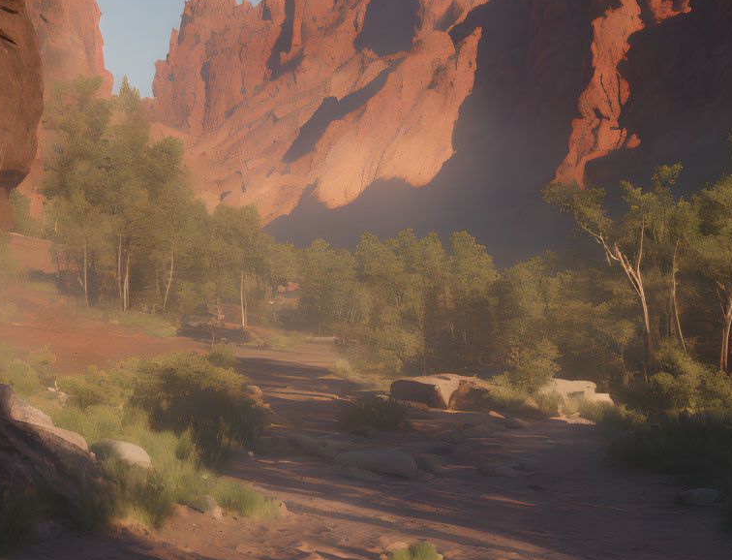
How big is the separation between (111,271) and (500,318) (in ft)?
94.8

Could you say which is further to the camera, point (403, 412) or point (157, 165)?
point (157, 165)

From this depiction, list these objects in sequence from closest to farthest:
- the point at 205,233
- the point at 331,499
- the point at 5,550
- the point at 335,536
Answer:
the point at 5,550 < the point at 335,536 < the point at 331,499 < the point at 205,233

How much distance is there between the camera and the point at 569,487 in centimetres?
1073

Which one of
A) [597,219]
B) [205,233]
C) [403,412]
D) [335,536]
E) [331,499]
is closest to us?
[335,536]

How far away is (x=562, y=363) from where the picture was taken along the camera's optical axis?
28246 mm

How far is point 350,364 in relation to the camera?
33148mm

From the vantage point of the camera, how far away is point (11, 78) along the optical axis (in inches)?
1120

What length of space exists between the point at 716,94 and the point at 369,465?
82.1 meters

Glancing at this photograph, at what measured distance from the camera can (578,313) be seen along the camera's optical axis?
27045 millimetres

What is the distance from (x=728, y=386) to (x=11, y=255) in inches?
1381

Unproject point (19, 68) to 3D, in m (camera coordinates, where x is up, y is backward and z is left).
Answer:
(10.44, -29.08, 16.99)

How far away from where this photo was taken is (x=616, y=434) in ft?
52.0

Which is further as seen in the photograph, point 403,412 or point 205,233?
point 205,233

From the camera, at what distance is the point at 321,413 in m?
19.2

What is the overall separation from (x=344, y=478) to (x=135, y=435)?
3912mm

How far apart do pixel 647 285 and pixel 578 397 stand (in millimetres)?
6343

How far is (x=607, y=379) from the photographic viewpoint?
26.4 metres

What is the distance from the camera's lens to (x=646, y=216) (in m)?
21.1

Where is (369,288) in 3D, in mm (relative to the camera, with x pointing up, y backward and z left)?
(-567, -41515, -314)

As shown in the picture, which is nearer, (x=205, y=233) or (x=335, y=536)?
(x=335, y=536)

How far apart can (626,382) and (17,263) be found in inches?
1324

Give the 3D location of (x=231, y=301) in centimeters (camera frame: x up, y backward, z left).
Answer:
(-250, -6858, 1553)
